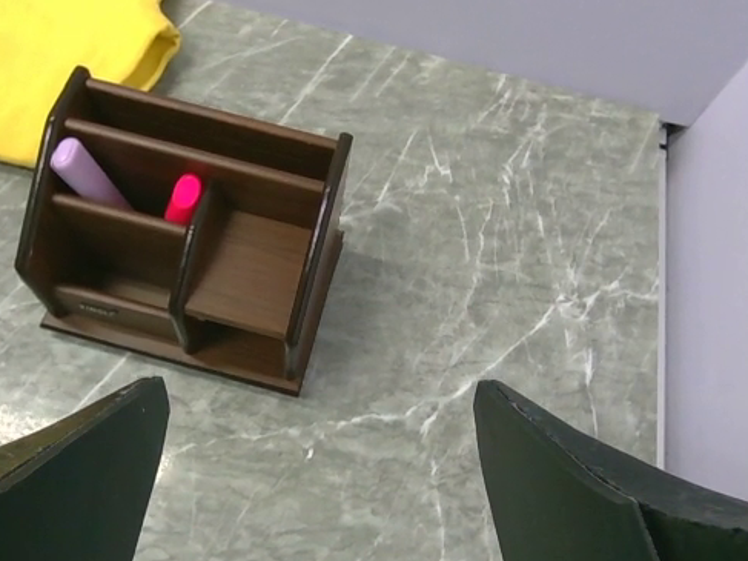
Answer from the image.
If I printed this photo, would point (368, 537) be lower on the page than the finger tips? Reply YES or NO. YES.
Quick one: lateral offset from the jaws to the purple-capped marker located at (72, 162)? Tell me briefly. Something like 0.160 m to the left.
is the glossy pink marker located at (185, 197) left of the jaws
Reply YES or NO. YES
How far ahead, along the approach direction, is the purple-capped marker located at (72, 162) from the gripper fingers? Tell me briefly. That'd be 0.227 m.
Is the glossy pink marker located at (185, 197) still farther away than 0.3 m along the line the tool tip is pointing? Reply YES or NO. NO
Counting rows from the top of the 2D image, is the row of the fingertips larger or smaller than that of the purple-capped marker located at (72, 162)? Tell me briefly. The row number is larger for the fingertips.
